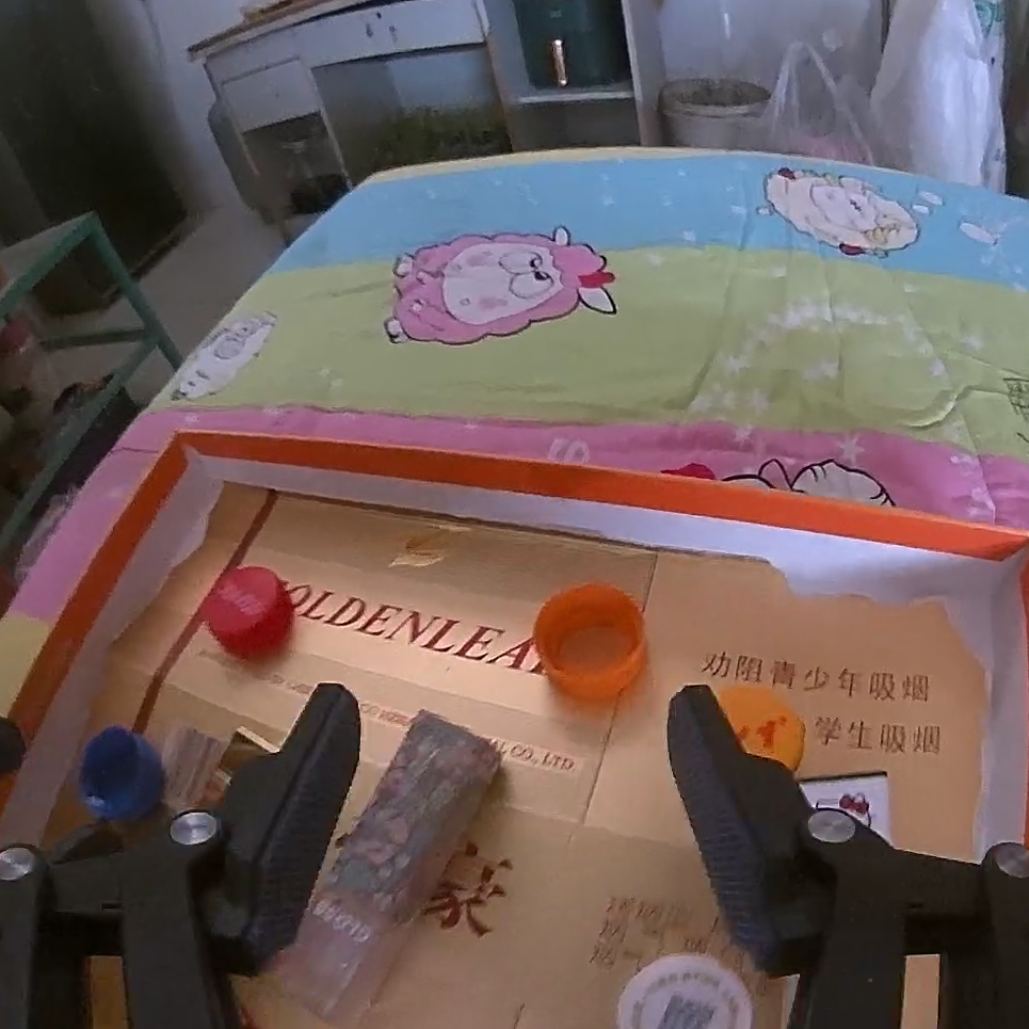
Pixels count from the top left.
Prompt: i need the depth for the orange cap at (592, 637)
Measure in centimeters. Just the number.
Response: 17.9

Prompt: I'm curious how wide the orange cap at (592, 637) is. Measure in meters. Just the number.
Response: 0.029

